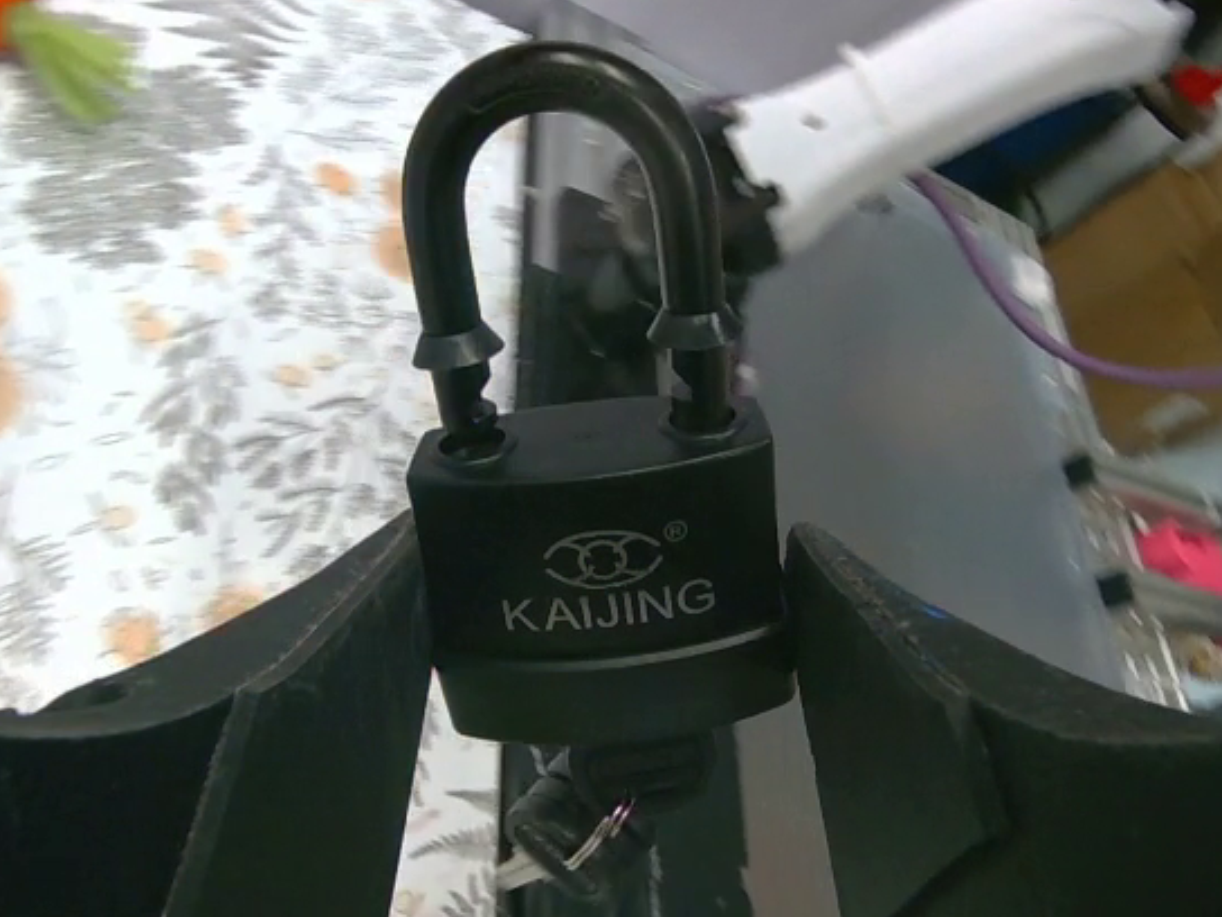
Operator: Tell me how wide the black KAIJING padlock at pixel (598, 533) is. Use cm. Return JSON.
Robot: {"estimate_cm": 4.1}
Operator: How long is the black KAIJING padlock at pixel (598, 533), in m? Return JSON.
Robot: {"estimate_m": 0.100}
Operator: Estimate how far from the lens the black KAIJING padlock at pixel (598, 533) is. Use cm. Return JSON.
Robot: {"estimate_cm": 12.2}
